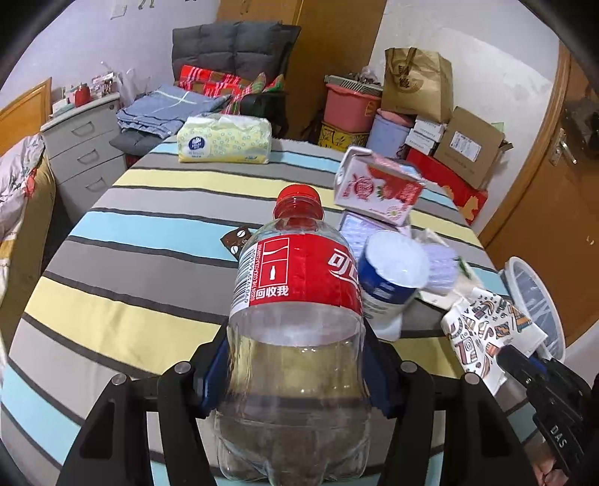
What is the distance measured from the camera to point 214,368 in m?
0.077

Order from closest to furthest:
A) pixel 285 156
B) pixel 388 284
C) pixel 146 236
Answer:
pixel 388 284
pixel 146 236
pixel 285 156

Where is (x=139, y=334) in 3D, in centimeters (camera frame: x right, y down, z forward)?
(-10.6, 4.9, 12.3)

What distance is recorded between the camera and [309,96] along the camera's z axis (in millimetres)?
833

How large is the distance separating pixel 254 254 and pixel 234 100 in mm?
615

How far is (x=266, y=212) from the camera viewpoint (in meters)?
0.233

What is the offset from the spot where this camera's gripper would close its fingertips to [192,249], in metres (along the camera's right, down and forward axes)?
(-0.089, -0.046, 0.051)

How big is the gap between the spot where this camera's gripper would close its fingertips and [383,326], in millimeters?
68

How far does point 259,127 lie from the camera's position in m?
0.282

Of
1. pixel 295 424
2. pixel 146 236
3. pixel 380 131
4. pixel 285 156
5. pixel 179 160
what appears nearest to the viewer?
pixel 295 424

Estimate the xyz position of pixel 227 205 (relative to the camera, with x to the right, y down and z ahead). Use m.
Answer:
(-0.073, -0.059, 0.229)

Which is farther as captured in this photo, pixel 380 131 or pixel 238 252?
pixel 380 131

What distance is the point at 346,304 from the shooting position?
0.091 m

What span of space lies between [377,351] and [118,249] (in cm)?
21.5

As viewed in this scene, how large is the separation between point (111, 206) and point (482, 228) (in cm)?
126.2

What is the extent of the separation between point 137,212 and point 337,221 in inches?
8.67

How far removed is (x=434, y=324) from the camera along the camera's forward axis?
17.7 centimetres

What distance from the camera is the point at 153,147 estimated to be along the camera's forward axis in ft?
1.478

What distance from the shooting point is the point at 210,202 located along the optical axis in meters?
0.228

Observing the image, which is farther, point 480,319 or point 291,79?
point 291,79

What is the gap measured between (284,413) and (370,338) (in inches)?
1.98

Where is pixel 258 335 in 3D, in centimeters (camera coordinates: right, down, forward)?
(-1.4, 2.7, 8.3)

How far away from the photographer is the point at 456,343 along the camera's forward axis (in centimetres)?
13.2

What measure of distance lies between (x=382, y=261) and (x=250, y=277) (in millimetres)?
74

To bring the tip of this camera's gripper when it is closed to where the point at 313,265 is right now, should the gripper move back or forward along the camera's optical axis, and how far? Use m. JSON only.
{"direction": "back", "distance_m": 0.035}

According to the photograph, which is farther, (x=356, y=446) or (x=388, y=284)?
(x=388, y=284)

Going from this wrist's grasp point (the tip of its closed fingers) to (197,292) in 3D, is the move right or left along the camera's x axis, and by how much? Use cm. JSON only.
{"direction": "left", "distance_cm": 7.2}
